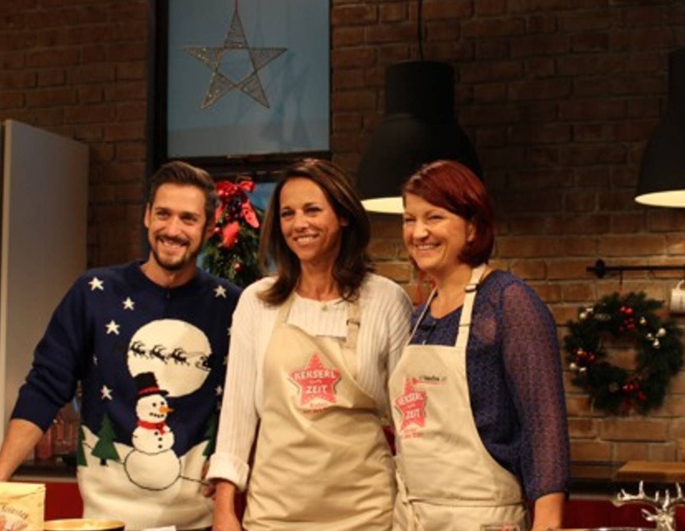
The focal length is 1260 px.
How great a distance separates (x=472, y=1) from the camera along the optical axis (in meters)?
5.10

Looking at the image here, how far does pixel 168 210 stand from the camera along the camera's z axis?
3.10m

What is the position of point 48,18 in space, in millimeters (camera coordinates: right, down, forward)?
(-1315, -1107, 5634)

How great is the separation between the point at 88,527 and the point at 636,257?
3024 millimetres

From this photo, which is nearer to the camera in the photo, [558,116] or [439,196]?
[439,196]

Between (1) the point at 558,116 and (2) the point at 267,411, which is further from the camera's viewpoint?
(1) the point at 558,116

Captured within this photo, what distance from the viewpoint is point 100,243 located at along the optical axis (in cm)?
546

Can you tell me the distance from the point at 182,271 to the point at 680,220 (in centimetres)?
238

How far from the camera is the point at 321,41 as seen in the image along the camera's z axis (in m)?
5.43

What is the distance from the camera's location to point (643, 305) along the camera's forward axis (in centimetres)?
474

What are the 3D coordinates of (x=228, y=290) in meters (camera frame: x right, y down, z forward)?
(-0.29, 0.06, 3.20)

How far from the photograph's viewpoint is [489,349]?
8.37 ft

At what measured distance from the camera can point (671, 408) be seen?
4.76 m

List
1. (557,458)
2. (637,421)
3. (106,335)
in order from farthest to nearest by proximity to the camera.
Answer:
(637,421) → (106,335) → (557,458)

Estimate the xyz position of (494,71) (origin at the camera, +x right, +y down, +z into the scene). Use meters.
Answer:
(0.61, -0.78, 5.05)

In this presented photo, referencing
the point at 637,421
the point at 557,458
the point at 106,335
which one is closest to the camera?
the point at 557,458

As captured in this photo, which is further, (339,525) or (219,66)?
(219,66)

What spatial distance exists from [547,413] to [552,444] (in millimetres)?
60

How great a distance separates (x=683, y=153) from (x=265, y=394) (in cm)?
186

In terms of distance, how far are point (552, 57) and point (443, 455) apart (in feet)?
9.17

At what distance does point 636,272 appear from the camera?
4.83 meters

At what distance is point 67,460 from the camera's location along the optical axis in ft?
15.4

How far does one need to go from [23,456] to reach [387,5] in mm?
2876
